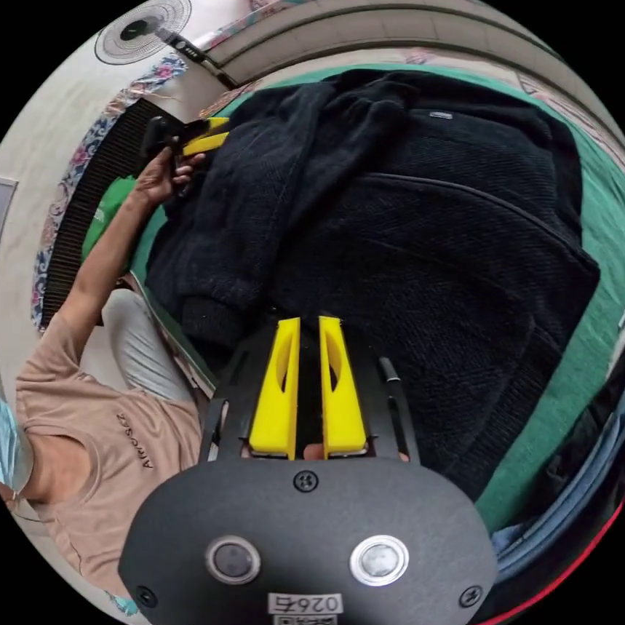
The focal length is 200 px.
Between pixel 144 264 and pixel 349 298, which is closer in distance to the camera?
pixel 349 298

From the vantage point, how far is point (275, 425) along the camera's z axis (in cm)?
6.3

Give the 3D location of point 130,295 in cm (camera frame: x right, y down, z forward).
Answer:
(-57.4, -6.2, 49.6)

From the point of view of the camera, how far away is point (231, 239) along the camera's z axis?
28.0 cm

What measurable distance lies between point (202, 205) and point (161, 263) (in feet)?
0.573

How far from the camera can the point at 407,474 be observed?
0.041m

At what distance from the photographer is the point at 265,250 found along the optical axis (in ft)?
0.799

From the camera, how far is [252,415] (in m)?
0.066

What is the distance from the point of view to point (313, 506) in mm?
36

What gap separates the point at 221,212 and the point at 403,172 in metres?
0.281

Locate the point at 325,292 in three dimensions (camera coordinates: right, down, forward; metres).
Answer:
(0.013, -0.019, 0.201)

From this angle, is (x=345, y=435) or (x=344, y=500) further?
(x=345, y=435)

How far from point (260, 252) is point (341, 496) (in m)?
0.251

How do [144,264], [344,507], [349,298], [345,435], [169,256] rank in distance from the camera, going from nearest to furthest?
1. [344,507]
2. [345,435]
3. [349,298]
4. [169,256]
5. [144,264]

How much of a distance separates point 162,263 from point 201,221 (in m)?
0.162

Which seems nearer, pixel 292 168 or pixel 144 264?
pixel 292 168

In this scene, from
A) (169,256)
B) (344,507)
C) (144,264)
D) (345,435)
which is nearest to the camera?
(344,507)

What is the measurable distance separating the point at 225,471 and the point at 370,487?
39mm

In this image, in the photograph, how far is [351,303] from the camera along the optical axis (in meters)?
0.184

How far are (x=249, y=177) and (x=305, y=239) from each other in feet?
0.521

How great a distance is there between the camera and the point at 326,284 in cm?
20.3

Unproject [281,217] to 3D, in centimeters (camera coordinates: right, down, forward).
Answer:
(-3.9, -11.9, 23.9)

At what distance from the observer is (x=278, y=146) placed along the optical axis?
0.852ft
